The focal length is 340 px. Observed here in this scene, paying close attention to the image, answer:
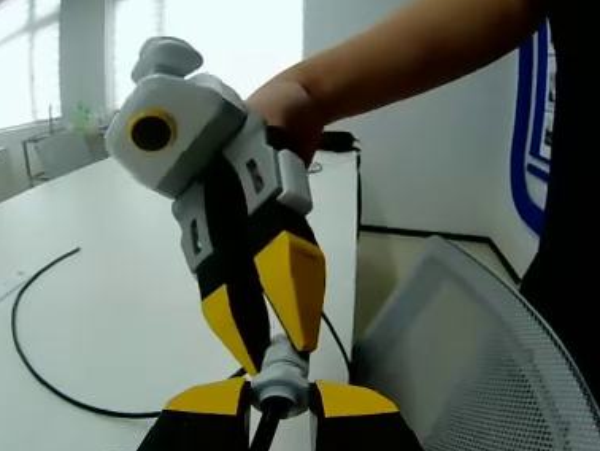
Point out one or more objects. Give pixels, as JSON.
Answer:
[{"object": "mesh chair", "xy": [478, 385]}]

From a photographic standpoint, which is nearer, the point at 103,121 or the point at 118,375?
the point at 118,375

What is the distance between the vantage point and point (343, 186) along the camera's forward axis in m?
1.066

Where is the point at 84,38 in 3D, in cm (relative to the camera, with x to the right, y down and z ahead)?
(-211.0, -189.3, 246.6)

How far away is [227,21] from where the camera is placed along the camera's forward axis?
229.8 cm

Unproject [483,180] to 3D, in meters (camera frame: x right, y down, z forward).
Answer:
(1.424, -0.352, 2.314)

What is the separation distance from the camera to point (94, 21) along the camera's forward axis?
7.813 feet

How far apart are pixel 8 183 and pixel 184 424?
4169 mm

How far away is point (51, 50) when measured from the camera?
257.7 centimetres

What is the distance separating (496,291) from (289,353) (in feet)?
0.724

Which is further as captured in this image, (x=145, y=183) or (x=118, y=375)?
(x=118, y=375)

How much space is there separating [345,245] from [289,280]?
54.7 cm

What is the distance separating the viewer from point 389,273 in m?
2.131

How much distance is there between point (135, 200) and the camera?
900mm

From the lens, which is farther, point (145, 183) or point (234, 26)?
point (234, 26)

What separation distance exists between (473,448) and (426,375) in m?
0.108

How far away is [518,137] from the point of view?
77.78 inches

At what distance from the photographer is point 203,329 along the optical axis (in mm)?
422
